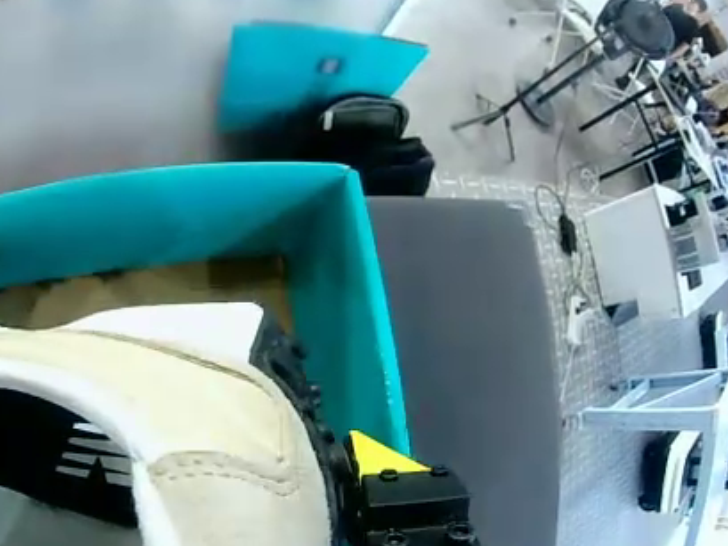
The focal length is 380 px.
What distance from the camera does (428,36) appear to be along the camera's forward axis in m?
1.691

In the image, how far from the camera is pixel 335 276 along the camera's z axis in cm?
20.2

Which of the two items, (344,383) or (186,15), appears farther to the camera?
(186,15)

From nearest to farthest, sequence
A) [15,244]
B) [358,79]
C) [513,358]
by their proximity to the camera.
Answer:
[15,244], [513,358], [358,79]

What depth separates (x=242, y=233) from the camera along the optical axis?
23.0 cm

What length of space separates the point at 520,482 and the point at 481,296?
22.7 centimetres

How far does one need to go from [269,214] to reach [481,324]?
10.23 inches

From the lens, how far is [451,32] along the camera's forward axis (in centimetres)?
180.0

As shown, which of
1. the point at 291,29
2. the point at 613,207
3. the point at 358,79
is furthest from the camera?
the point at 613,207

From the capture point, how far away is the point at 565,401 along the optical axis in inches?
60.01

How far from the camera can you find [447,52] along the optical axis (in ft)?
5.636

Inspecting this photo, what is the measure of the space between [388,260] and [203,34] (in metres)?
0.543

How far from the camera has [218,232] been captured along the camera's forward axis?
0.217m

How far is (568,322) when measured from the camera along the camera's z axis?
5.302ft

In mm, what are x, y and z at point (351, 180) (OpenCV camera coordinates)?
(-5, -45, 178)

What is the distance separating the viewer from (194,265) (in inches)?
10.22

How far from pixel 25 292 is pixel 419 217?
361mm

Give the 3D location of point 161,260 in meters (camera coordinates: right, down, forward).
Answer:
(-0.144, -0.011, 0.239)

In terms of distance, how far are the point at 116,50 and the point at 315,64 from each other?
40.5 centimetres

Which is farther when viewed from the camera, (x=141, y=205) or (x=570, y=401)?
(x=570, y=401)

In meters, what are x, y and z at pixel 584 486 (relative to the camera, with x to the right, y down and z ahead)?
(1.239, 1.103, 1.521)

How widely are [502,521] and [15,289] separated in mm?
534

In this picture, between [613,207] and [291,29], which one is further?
[613,207]
